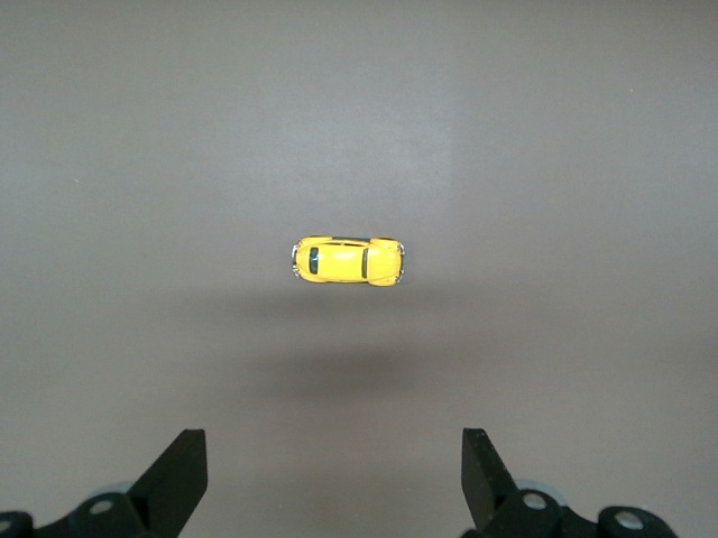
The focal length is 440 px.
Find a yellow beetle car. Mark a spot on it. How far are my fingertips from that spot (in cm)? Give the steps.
Where the fingertips would meet: at (335, 438), depth ≈ 16.4 cm
Yellow beetle car: at (322, 258), depth ≈ 41.5 cm
Ahead = object depth - fingertip depth = 41.5 - 16.4 = 25.1 cm
Right of the fingertips ≈ -2.8 cm
Down from the fingertips ≈ -7.7 cm
Straight-line distance = √(ahead² + right² + down²) = √(25.1² + (-2.8)² + (-7.7)²) = 26.4 cm
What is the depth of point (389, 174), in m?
0.440
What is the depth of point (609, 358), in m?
0.472
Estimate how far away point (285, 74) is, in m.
0.423
